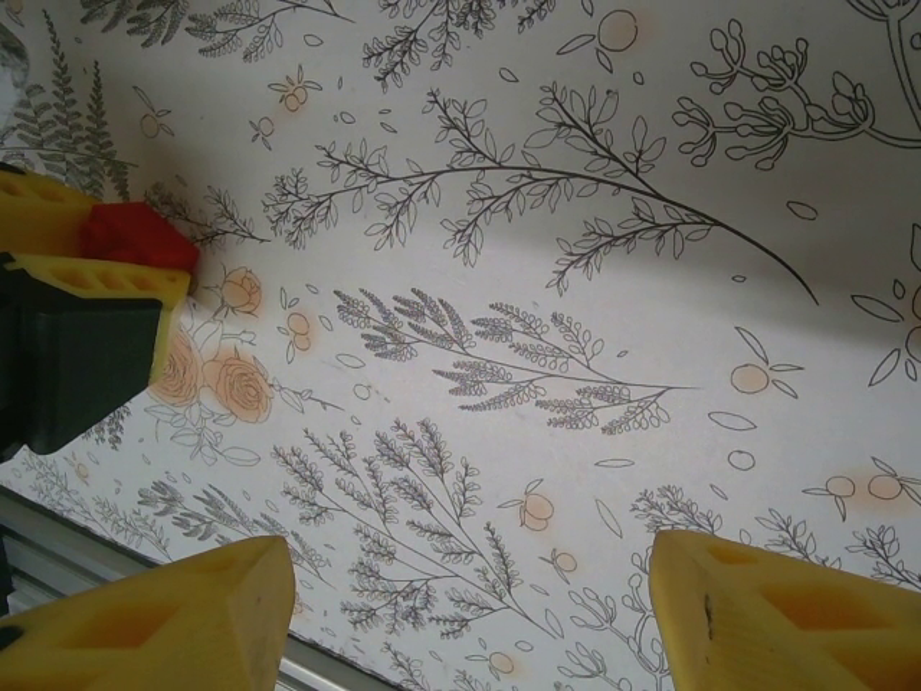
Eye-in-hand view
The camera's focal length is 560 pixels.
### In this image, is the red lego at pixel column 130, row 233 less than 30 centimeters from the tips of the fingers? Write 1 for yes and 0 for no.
1

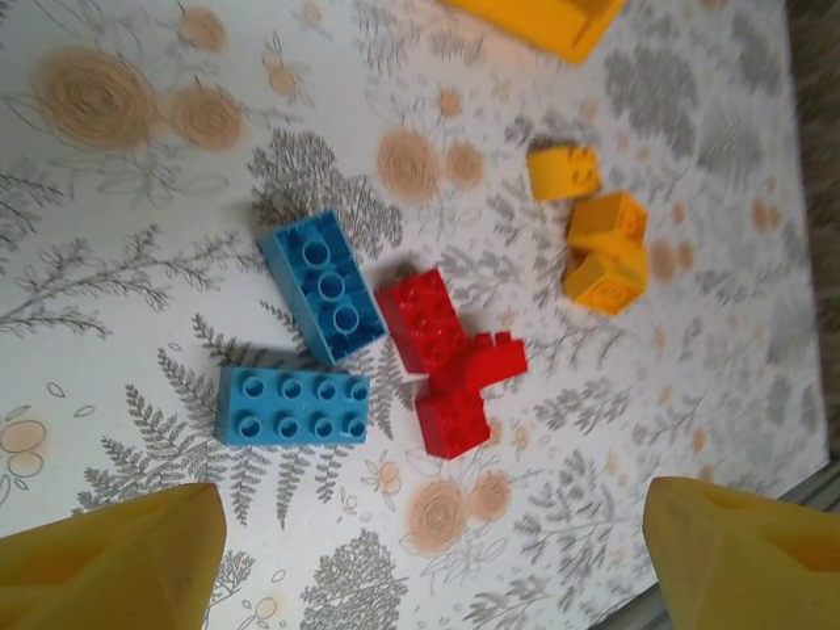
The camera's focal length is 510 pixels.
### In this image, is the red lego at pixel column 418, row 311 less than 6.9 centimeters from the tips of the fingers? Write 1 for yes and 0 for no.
0

